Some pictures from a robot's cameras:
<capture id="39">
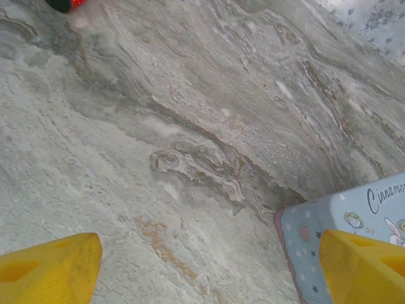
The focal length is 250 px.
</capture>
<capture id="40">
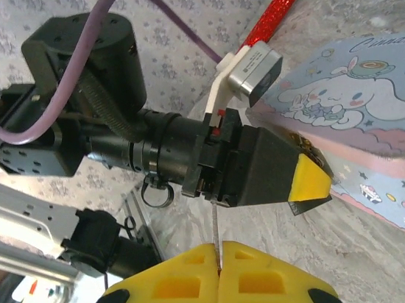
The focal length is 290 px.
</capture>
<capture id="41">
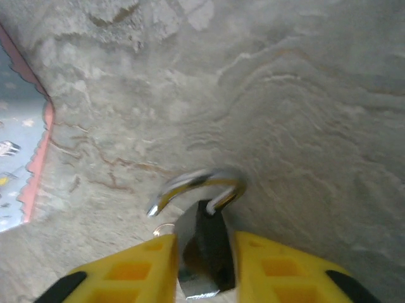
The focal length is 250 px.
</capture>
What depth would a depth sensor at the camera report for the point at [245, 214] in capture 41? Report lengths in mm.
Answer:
95
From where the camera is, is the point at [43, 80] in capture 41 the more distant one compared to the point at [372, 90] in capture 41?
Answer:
Yes.
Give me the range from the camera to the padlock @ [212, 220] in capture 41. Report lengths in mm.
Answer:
89
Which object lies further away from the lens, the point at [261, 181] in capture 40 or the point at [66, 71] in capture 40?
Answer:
point at [261, 181] in capture 40
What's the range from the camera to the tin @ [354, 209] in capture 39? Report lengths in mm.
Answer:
211
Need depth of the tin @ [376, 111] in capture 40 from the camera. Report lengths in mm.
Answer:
175
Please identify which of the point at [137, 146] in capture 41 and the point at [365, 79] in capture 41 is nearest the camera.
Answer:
point at [365, 79] in capture 41
